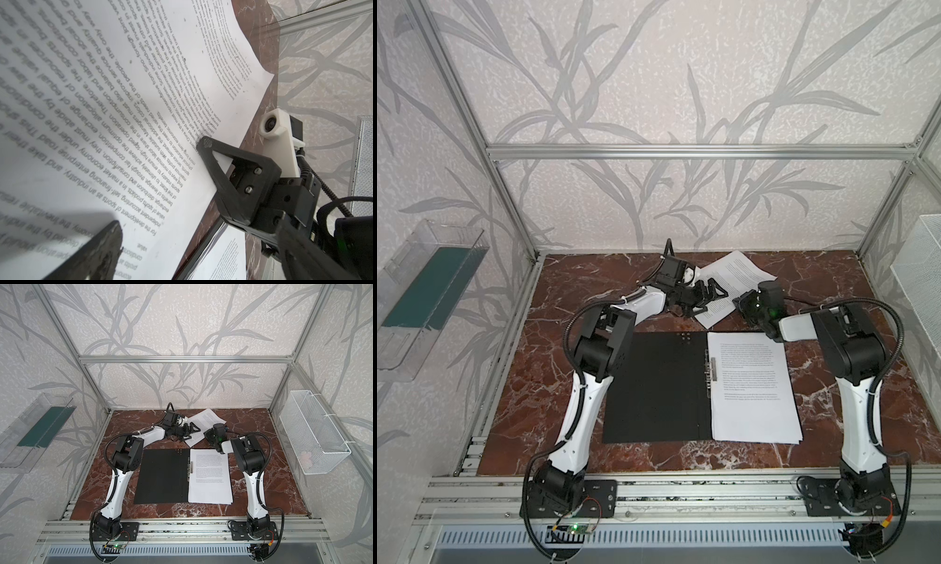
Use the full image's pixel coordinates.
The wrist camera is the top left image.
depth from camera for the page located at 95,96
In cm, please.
It's about 8.5cm away.

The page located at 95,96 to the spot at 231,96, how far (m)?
0.167m or so.

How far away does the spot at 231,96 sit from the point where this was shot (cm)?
It's 20.8cm away.

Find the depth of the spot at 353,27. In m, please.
Maybe 0.388m.

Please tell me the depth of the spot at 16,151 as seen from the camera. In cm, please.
6.6cm or so.

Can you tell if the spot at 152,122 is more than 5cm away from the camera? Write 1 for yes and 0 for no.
1

